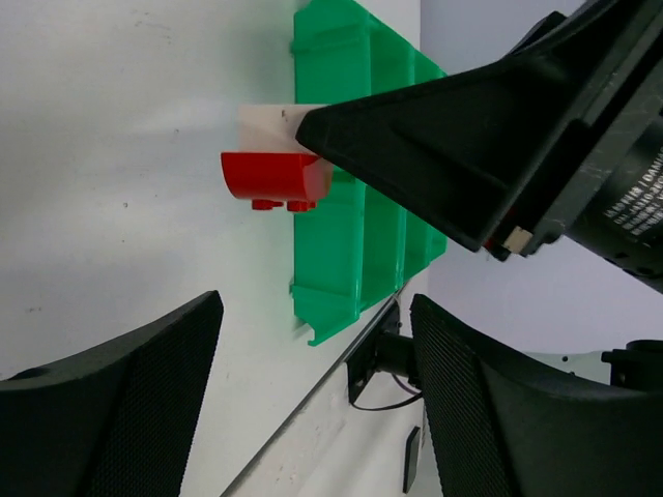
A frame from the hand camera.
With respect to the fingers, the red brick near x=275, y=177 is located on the left.
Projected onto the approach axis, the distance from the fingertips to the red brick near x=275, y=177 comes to 3.9 cm.
